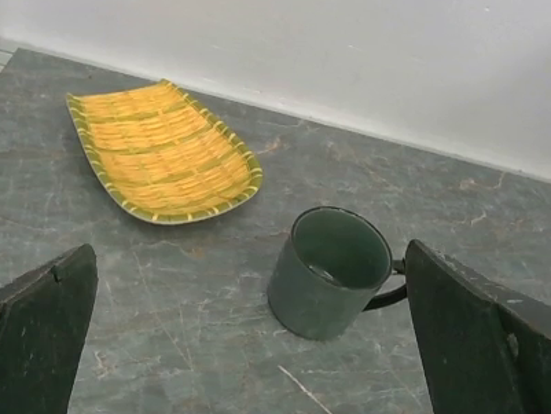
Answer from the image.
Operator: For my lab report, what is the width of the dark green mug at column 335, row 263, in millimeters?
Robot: 116 millimeters
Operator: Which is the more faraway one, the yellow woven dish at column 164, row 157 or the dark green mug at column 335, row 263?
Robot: the yellow woven dish
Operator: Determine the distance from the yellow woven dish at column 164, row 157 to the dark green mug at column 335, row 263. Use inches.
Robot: 8.6 inches
